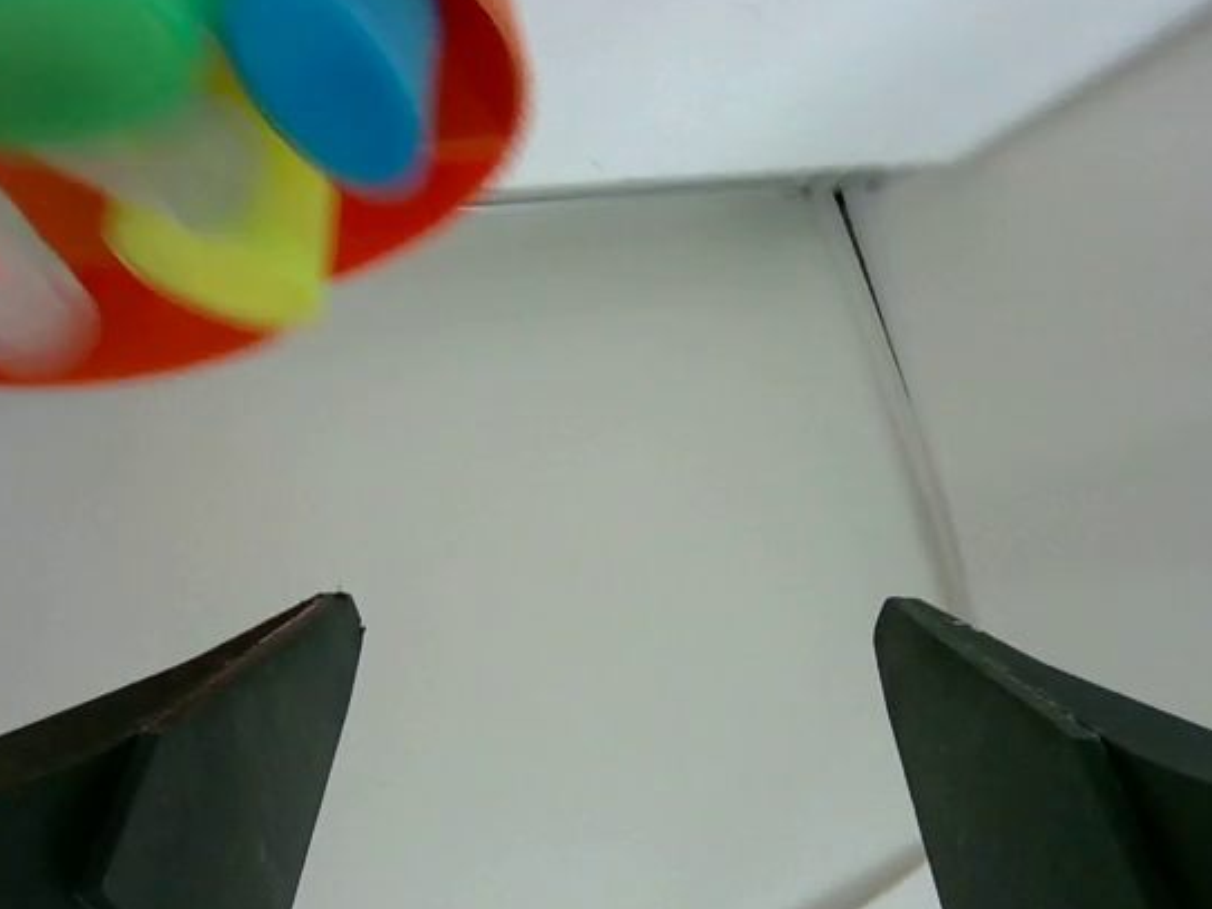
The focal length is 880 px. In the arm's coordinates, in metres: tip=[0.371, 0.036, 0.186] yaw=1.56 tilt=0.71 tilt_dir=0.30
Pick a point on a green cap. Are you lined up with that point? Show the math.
Green cap: at (45, 45)
Where the gripper would land if it went straight down: (471, 97)
Offset right in the image ≈ -0.031 m
Offset up in the image ≈ 0.078 m
Image right, in the arm's axes = (cos(yaw), sin(yaw)) = (cos(1.56), sin(1.56)) = (0.011, 1.000)
Image up, in the arm's axes = (-sin(yaw), cos(yaw)) = (-1.000, 0.011)
Move = offset right × image right + offset up × image up = -0.031 × (0.011, 1.000) + 0.078 × (-1.000, 0.011) = (-0.078, -0.030) m
New position = tip + move = (0.371, 0.036) + (-0.078, -0.030) = (0.293, 0.006) m
Distance to move = √((-0.078)² + (-0.030)²) = 0.084 m
Lined up (within 0.02 m)? 0.084 ≥ 0.02, so no
